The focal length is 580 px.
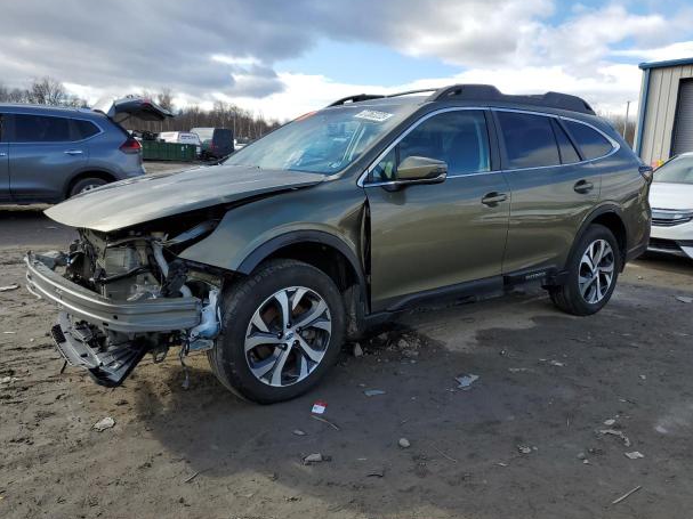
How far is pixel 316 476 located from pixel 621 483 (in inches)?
56.9

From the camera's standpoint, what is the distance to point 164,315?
2.86 meters

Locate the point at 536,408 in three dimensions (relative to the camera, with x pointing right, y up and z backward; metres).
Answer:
(1.15, -0.90, -3.51)

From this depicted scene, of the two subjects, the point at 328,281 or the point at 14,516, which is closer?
the point at 14,516

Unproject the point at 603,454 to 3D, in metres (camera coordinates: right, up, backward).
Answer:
(1.33, -1.01, -3.00)

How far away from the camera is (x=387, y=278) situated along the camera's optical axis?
3.77 meters

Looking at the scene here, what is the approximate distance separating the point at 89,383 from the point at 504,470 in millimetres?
2546

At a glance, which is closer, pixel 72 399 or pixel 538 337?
pixel 72 399

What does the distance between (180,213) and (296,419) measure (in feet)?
4.28

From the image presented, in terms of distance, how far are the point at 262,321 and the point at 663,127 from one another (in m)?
16.9

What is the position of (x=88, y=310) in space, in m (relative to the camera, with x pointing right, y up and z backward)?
(-1.30, -0.26, -2.92)

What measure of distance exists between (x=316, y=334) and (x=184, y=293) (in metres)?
0.89

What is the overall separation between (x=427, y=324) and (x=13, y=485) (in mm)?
3286

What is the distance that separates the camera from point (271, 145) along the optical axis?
4.63 meters

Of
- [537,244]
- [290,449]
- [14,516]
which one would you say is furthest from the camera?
[537,244]

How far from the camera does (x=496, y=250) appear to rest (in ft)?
14.5

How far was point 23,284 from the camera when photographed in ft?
18.9

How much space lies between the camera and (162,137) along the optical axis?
1609 inches

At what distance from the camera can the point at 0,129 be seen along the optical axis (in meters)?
8.82

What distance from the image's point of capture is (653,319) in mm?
5489

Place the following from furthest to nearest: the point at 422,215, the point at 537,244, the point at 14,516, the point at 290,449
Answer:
the point at 537,244 > the point at 422,215 > the point at 290,449 > the point at 14,516

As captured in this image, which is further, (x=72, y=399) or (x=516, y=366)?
(x=516, y=366)

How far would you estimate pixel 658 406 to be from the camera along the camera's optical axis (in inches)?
142
